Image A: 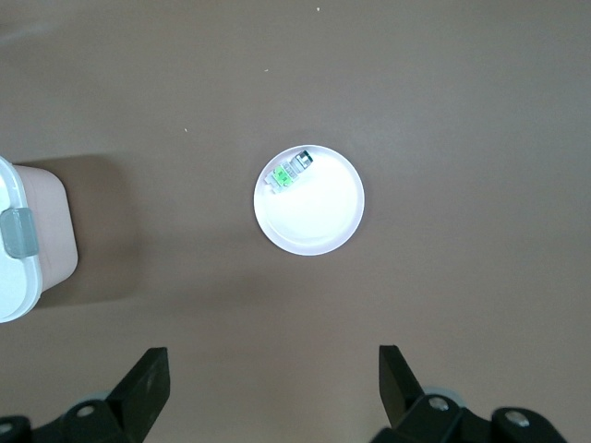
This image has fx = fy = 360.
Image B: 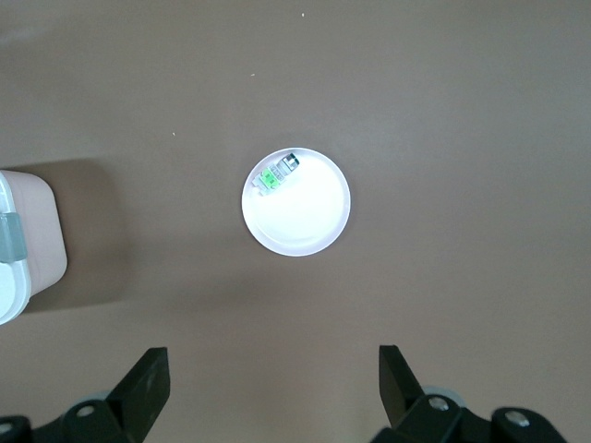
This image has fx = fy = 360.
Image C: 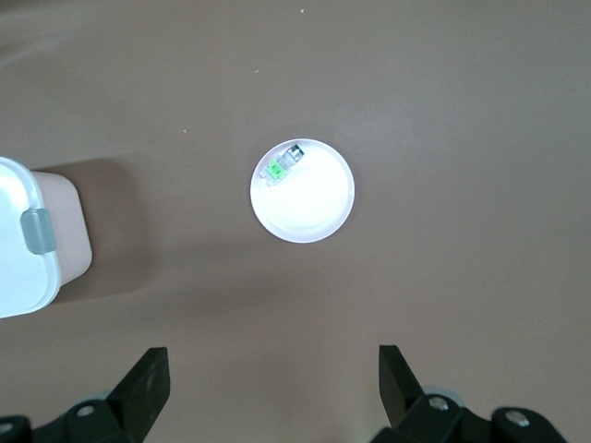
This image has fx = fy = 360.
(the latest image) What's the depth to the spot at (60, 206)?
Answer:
587 millimeters
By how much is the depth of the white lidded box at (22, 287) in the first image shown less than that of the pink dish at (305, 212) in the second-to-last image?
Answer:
148 millimeters
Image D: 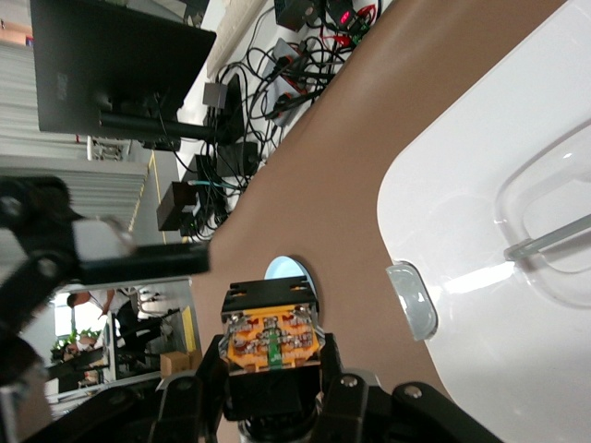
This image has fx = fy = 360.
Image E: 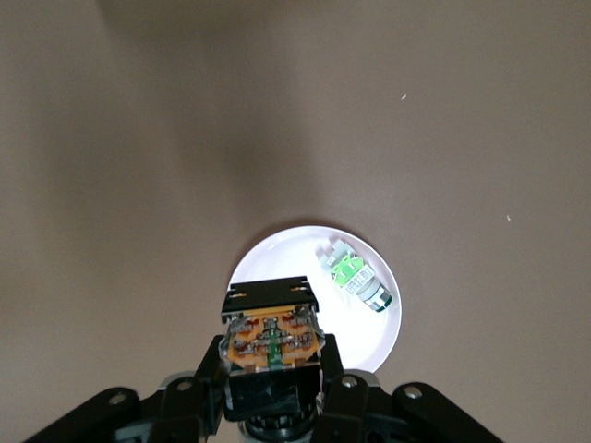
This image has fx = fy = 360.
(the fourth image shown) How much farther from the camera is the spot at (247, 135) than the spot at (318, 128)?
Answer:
254 millimeters
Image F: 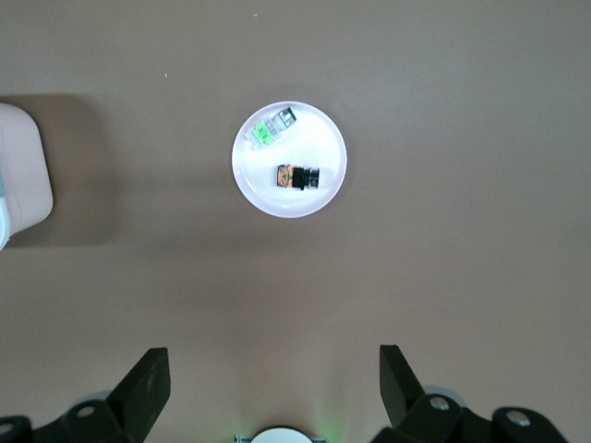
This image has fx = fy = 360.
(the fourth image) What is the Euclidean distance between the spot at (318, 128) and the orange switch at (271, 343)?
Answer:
568 millimeters
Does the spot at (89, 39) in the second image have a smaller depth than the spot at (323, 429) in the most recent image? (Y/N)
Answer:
Y
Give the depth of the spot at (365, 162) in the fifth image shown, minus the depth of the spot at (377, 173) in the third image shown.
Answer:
-275 millimeters
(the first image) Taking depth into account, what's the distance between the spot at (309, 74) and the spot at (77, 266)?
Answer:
526 millimeters
